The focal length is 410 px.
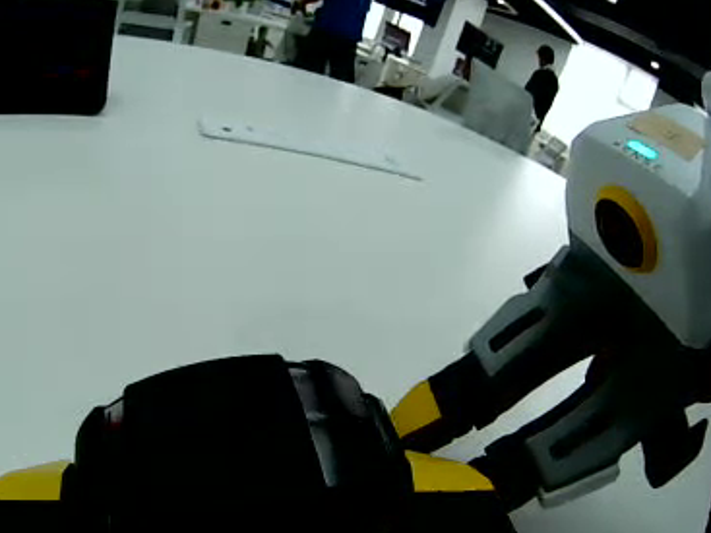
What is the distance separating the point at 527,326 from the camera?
15.7cm

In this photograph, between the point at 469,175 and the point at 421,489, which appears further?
the point at 469,175

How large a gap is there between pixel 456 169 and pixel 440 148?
109 mm

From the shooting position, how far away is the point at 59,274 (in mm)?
171

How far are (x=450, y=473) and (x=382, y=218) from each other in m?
0.302

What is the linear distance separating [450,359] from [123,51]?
72.1 cm

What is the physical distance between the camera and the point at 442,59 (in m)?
5.712

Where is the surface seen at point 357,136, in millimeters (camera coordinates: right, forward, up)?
(8, 586, 189)

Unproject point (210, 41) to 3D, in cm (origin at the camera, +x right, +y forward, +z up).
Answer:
(-96.5, 252.5, 163.8)

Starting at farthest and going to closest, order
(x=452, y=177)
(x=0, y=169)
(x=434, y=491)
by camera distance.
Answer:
1. (x=452, y=177)
2. (x=0, y=169)
3. (x=434, y=491)

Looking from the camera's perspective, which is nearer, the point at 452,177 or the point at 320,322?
the point at 320,322

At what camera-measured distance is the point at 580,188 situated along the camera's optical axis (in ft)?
0.393

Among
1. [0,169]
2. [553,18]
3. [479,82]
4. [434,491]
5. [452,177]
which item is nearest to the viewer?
[434,491]

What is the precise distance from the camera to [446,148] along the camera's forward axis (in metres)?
0.809

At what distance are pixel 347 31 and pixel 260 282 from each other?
274.5 centimetres

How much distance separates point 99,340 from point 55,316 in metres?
0.026

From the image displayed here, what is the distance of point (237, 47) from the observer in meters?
2.648

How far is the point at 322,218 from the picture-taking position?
0.334 m

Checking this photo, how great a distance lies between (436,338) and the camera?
0.268m

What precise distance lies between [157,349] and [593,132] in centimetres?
19.1

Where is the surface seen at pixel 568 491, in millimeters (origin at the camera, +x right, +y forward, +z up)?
(78, 112, -74)

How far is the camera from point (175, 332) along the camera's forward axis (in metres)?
0.180

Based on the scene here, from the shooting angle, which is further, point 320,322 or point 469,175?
point 469,175
